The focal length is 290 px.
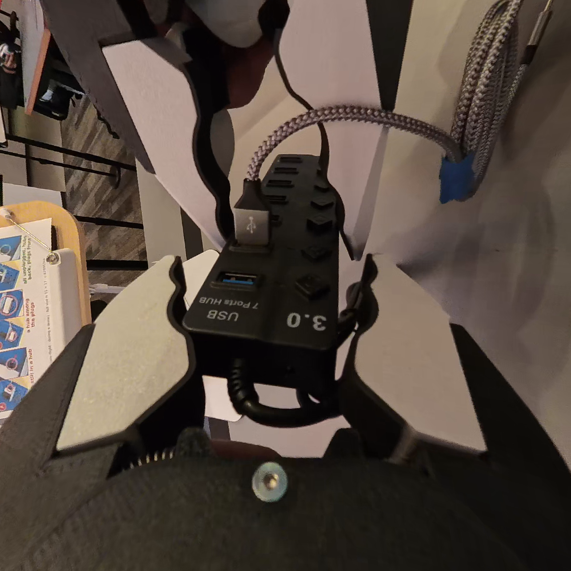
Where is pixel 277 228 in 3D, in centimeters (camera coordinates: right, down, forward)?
(-0.4, -2.4, 12.3)

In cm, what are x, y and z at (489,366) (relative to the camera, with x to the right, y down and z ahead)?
(5.1, 2.0, 7.7)

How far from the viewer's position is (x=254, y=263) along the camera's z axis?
0.346 feet

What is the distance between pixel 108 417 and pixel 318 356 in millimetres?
51

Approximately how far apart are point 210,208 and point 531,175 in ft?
0.630

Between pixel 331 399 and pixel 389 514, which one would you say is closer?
pixel 389 514

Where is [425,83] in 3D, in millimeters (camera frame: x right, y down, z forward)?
(102, -149, 216)

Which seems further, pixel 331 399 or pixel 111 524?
pixel 331 399

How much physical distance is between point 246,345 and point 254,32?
0.110 metres

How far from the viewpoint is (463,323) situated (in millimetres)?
208

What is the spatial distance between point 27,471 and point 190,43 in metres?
0.128

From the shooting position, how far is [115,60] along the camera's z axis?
0.284 ft

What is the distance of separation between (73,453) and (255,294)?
57mm

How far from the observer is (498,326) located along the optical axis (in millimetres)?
196

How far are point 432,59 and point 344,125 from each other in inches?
7.21

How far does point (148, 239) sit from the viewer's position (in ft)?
1.740

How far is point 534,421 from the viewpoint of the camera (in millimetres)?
65

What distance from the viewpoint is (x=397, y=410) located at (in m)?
0.065

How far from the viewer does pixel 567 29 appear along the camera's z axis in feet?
0.551

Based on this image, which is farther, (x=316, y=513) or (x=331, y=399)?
(x=331, y=399)

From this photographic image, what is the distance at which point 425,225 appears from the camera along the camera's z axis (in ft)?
0.726
